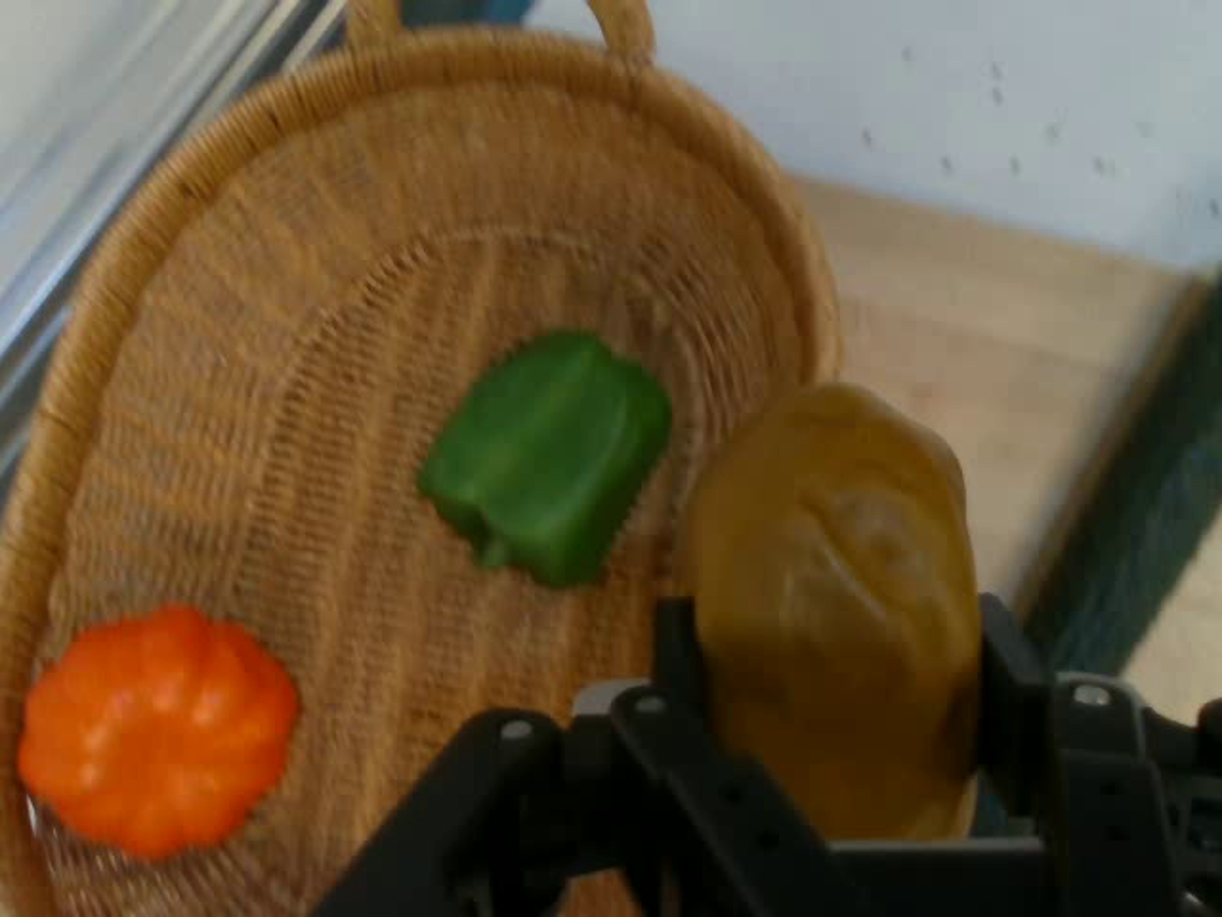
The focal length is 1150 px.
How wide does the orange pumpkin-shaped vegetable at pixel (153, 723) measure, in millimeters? 78
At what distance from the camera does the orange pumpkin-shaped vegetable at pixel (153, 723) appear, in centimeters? 36.0
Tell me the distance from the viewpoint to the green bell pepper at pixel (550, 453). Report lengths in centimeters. 36.8
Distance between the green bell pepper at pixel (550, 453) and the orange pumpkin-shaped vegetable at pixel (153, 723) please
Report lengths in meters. 0.148
